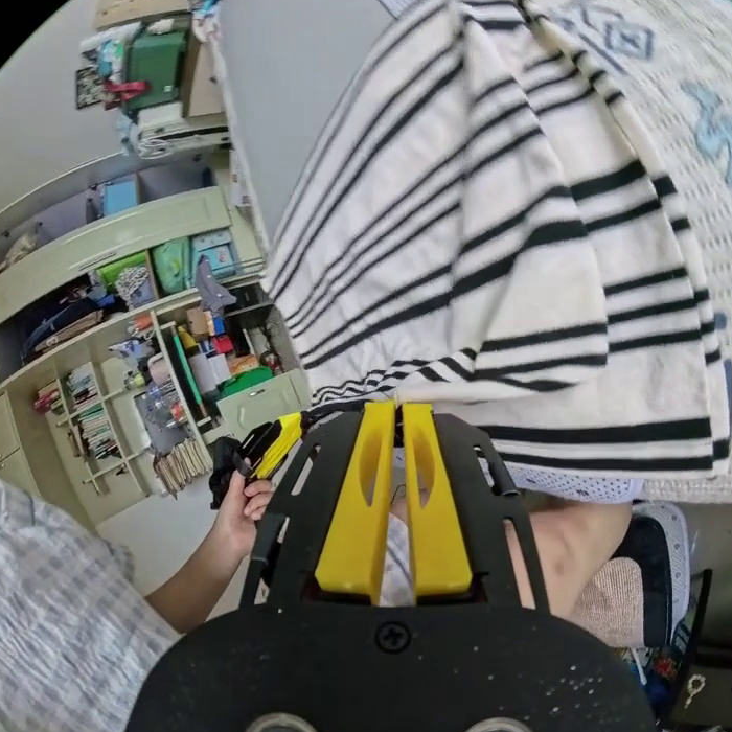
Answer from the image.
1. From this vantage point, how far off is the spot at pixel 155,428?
2.018 m.
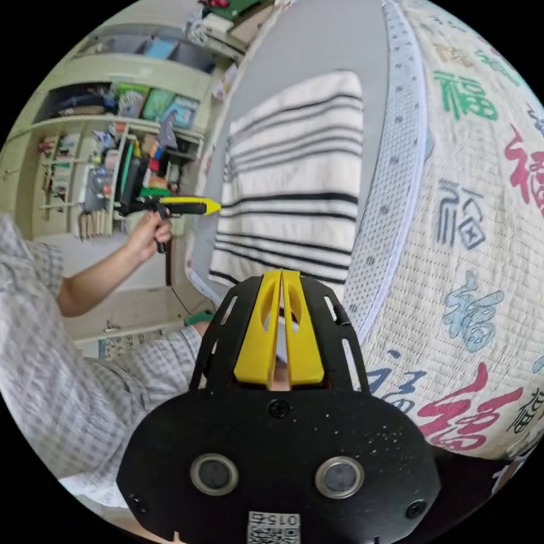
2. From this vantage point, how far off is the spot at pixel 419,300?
0.160 m.
